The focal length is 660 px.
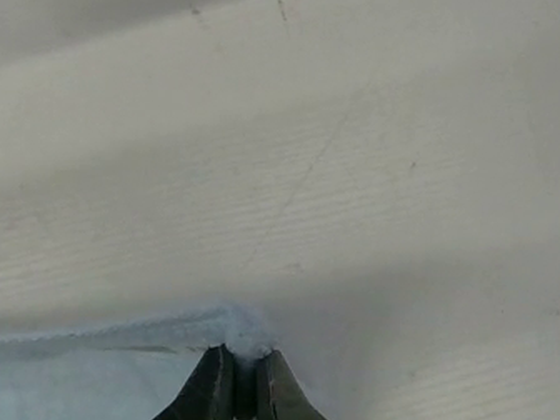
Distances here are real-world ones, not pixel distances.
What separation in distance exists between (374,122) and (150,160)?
0.363ft

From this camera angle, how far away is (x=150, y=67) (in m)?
0.33

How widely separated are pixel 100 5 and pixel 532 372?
0.907 ft

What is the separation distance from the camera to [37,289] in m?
0.33

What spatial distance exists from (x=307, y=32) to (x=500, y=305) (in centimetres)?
16.0

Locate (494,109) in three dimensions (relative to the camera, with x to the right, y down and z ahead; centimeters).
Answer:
(10.0, -4.6, 31.9)

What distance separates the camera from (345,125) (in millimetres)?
323

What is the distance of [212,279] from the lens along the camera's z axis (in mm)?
323

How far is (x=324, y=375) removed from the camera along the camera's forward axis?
1.040 feet

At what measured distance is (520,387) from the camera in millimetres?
310

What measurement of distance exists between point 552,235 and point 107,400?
0.23 metres

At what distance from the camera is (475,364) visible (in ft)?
1.02

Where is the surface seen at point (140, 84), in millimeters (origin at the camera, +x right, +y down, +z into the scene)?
(-69, -62, 331)

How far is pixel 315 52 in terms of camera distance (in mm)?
326

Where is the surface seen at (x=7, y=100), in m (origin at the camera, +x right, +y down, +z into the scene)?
(-0.139, -0.055, 0.336)

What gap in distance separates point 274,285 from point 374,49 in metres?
0.12

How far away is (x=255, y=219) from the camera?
1.061 feet

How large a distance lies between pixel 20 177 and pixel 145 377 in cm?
12.1
